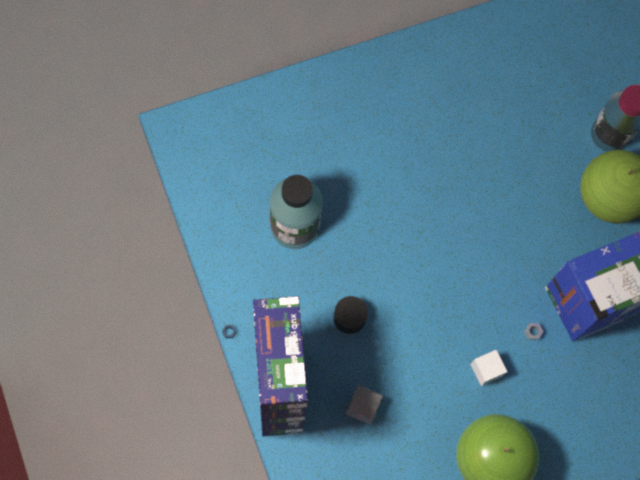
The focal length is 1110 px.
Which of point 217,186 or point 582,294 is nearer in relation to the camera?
point 582,294

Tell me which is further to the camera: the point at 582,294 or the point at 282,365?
the point at 582,294

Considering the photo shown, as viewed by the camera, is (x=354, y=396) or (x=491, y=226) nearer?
(x=354, y=396)

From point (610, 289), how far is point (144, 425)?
3.611ft

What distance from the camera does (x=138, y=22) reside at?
220.4 centimetres

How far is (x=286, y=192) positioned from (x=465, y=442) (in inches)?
11.58

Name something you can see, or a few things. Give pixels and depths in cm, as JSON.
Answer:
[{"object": "bottle", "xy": [618, 120], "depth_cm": 115.4}, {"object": "cube", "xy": [364, 404], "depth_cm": 109.0}]

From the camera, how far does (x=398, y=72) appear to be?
1.24 m

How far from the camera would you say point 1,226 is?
6.751 ft

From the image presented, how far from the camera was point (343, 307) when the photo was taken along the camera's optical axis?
3.685ft

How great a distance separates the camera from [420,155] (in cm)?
120.6

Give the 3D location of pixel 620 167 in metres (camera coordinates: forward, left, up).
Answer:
(1.134, -0.308, 0.074)

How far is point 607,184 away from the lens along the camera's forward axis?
113.2 cm

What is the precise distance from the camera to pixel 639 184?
1.13 m

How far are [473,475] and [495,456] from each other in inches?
1.16

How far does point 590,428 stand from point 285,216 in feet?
1.23

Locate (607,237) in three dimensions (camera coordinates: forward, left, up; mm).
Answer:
(1185, -308, 3)

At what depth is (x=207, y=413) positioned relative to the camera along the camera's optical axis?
1.96 metres
